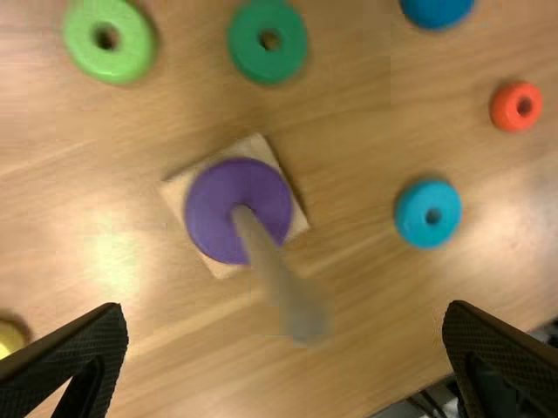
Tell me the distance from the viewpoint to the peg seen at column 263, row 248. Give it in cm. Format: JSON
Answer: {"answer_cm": 16.9}
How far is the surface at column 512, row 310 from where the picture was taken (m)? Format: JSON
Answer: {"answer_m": 0.374}
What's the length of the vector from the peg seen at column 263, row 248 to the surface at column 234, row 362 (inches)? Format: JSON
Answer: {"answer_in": 7.1}
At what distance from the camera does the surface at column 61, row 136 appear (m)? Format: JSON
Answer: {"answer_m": 0.233}
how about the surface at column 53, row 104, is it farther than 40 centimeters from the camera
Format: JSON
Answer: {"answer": false}
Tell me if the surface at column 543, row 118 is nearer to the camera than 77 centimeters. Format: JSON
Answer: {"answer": true}
